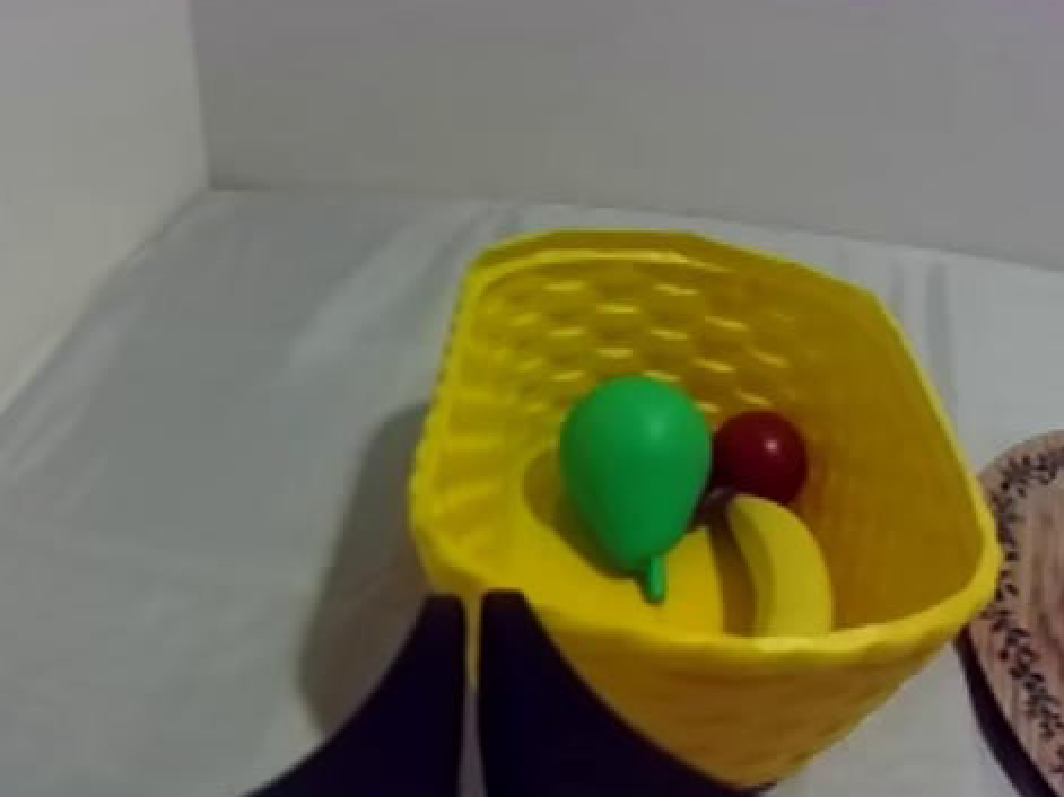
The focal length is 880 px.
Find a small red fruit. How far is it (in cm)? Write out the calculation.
Pixel: (760, 457)
Endpoints: (753, 492), (768, 412)
Size in pixels = sqrt((768 - 753)^2 + (492 - 412)^2) = 81 px
Actual size ≈ 3.6 cm
Depth = focal length * actual size / size in pixels = 880 * 3.6 / 81 = 39.1 cm
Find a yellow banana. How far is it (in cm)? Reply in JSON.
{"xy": [780, 574], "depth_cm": 33.2}
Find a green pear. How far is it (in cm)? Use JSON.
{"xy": [631, 468], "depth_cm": 35.3}
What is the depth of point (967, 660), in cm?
31.4
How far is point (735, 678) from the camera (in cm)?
21.1
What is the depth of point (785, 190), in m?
0.63
